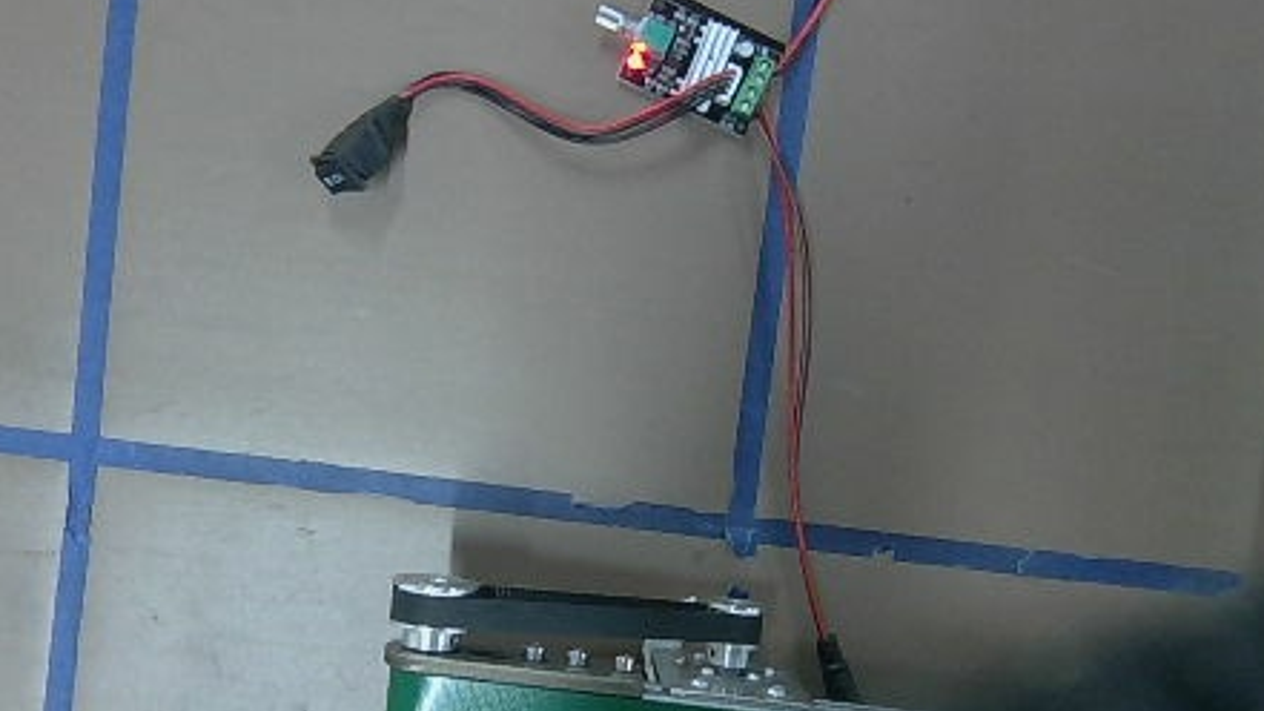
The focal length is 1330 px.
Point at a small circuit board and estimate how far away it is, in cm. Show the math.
Position in the image: (680, 41)
Edge pixels: (626, 26), (766, 92)
Apparent size = √((766 - 626)² + (92 - 26)²) = 155 px
Real size ≈ 5.4 cm
Depth = focal length × real size / apparent size = 1330 × 5.4 / 155 = 46.3 cm
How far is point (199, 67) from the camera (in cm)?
46.8
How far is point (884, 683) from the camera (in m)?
0.486
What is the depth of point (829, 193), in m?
0.474
